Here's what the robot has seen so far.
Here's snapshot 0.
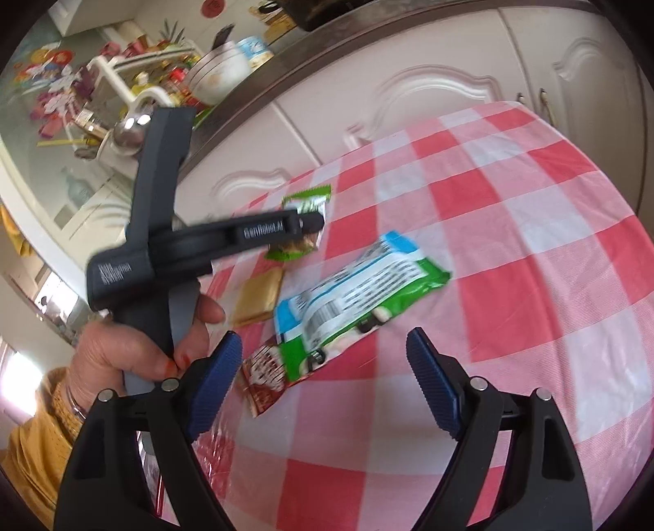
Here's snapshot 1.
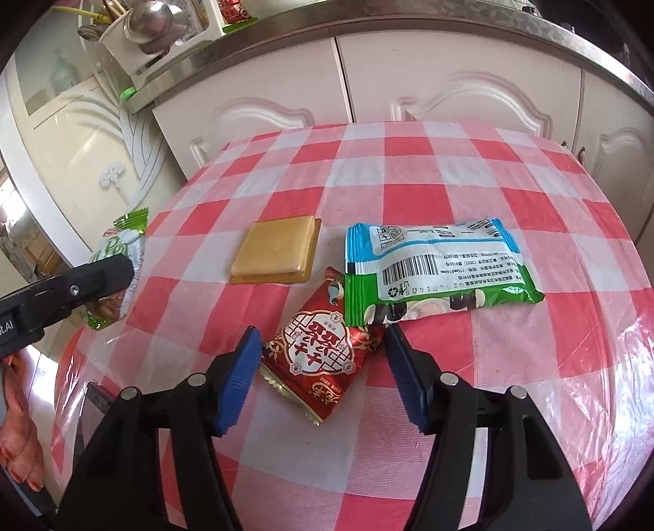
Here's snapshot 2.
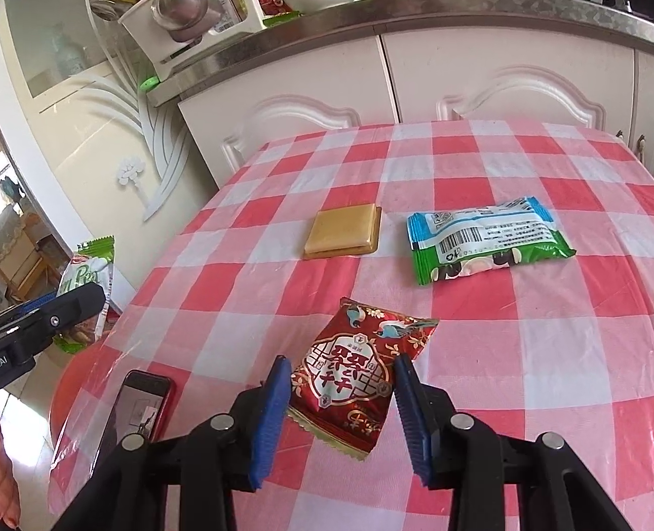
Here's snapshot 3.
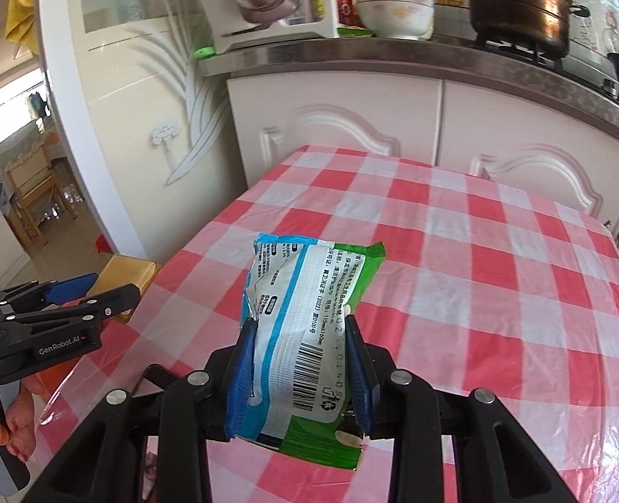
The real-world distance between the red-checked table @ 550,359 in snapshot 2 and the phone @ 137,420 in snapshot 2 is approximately 28.1 cm.
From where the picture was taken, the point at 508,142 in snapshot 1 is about 22.8 cm away.
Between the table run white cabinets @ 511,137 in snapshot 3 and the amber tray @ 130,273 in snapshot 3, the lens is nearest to the amber tray.
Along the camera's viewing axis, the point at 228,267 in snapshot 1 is 19.0 cm out.
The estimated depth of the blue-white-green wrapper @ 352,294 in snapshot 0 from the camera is 16.1 cm.
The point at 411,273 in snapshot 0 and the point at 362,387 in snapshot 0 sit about 7.6 cm from each other.
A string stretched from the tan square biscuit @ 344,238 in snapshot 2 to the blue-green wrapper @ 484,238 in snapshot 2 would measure 10.9 cm.
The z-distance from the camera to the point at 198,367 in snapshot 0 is 8.2 cm.
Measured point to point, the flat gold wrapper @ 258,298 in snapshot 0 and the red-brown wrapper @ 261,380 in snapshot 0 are 8.8 cm apart.
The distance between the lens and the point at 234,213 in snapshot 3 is 36.0 cm.
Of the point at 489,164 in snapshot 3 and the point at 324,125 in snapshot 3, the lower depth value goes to the point at 489,164 in snapshot 3.
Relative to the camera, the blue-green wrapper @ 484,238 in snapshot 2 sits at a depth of 19.0 cm.
